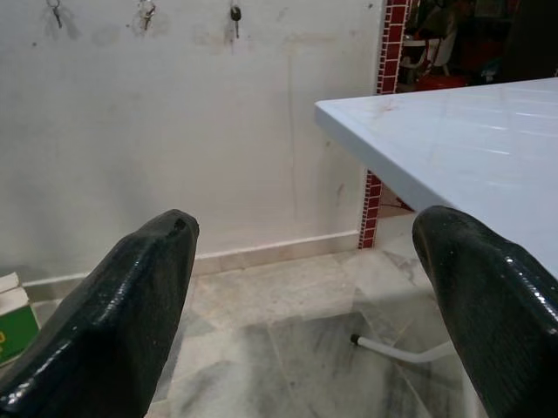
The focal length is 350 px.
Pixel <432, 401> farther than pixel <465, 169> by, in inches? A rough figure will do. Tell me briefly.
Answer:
18 inches behind.
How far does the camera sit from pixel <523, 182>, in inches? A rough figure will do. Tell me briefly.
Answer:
Approximately 17 inches.
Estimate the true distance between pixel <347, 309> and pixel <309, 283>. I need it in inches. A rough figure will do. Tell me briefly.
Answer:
Close to 7 inches.
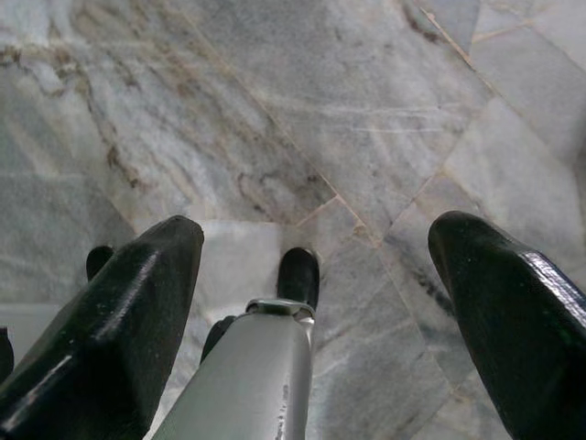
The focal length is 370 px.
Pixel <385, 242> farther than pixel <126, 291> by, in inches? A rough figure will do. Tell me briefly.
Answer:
23 inches behind.
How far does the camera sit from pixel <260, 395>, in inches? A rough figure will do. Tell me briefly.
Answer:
Approximately 7 inches.
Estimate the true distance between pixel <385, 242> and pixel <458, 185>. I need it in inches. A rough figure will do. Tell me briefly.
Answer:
Close to 6 inches.
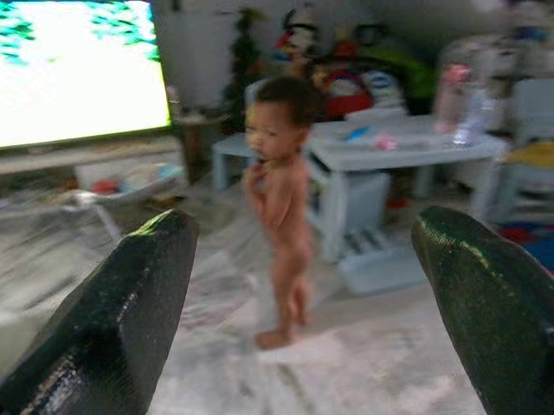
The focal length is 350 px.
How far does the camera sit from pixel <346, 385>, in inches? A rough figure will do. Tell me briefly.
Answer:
Approximately 37 inches.
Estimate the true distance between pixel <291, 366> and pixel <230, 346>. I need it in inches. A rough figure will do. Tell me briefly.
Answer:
Close to 8 inches.
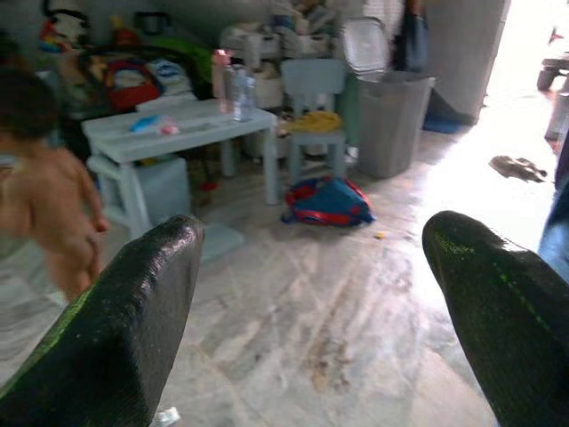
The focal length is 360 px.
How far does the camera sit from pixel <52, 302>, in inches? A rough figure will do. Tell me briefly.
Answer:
Approximately 48 inches.
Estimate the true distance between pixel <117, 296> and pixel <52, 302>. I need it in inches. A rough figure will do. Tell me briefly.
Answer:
Close to 56 inches.
